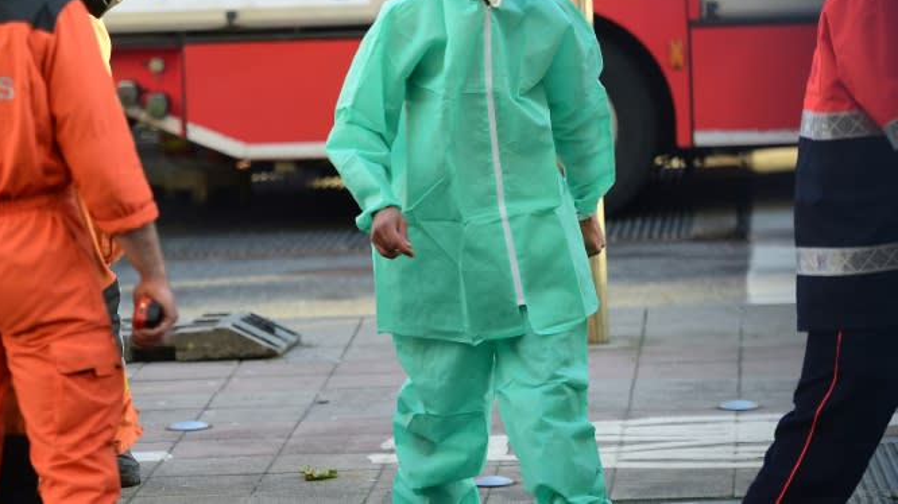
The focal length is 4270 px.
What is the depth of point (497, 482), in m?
11.672
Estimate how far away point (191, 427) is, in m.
13.484
